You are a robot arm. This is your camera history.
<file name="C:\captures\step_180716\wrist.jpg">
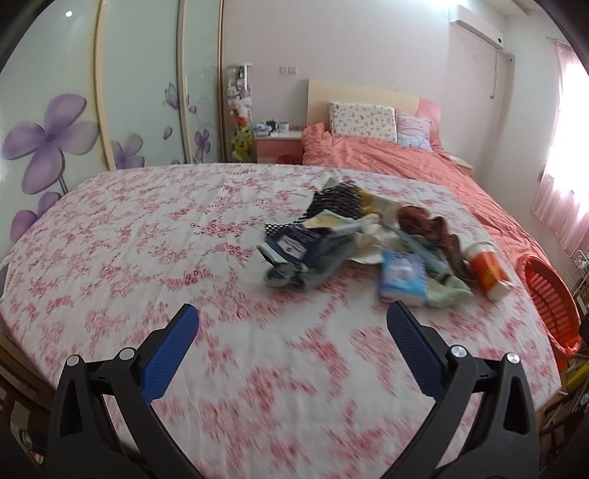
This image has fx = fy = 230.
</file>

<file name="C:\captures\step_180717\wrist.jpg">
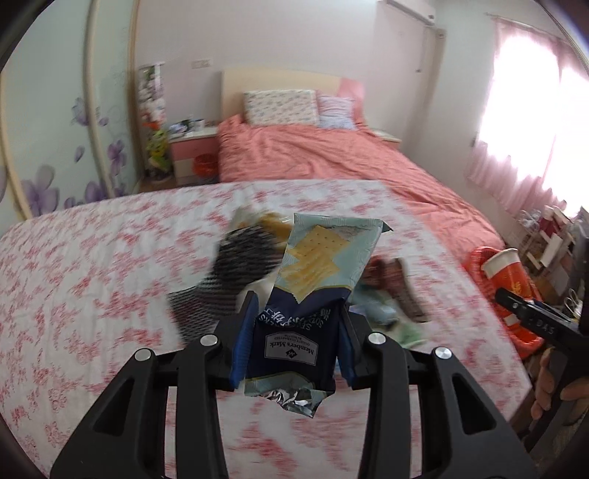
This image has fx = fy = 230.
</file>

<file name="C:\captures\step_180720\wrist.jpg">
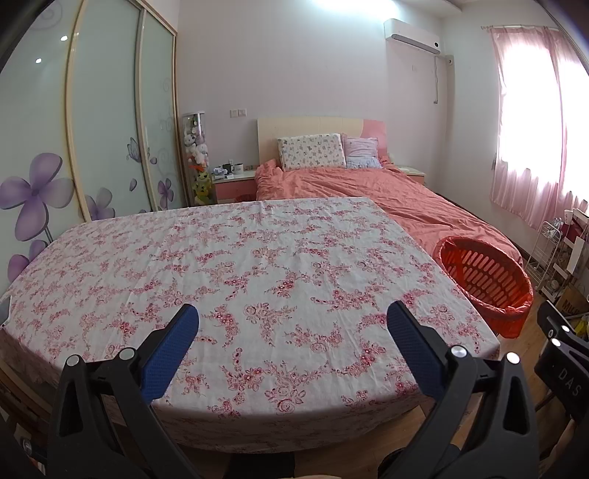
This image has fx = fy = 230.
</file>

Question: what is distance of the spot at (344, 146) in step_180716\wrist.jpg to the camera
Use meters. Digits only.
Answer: 1.63

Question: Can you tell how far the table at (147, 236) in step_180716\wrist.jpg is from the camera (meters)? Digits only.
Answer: 0.30

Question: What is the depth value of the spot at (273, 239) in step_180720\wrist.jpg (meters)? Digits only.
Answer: 0.47

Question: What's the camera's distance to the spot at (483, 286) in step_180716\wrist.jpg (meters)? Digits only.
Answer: 0.23

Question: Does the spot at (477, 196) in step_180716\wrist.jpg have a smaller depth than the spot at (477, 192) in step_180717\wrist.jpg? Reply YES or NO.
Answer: YES.

